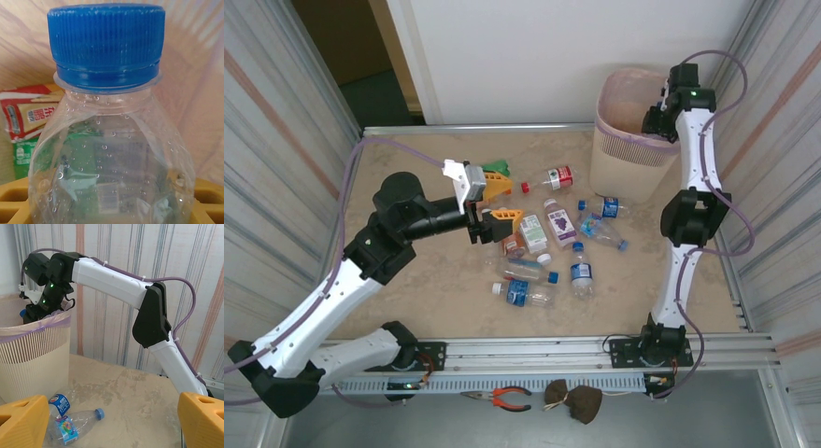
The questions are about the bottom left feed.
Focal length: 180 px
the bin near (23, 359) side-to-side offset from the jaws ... Left: 22 cm
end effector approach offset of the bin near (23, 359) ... 30 cm
